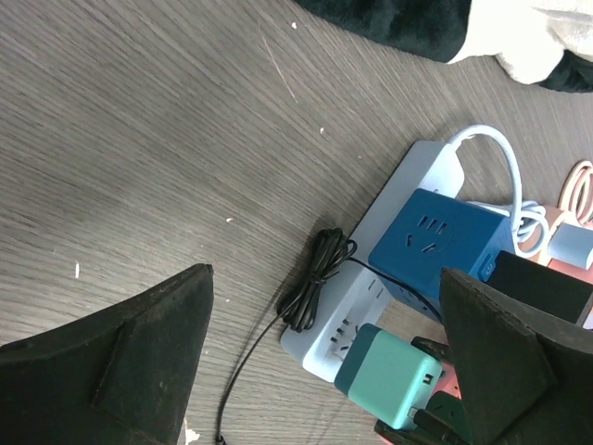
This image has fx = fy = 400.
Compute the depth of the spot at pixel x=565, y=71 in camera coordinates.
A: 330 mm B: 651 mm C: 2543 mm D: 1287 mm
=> A: 330 mm
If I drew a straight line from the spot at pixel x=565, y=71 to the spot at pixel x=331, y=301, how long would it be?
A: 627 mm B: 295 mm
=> B: 295 mm
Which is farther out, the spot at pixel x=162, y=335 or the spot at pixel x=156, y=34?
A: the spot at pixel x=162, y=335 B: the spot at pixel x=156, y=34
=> B: the spot at pixel x=156, y=34
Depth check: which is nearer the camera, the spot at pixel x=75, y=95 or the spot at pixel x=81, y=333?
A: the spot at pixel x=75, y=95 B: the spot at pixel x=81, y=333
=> B: the spot at pixel x=81, y=333
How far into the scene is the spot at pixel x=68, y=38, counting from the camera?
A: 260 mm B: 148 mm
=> B: 148 mm
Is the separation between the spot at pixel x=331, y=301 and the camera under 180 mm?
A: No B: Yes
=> A: No
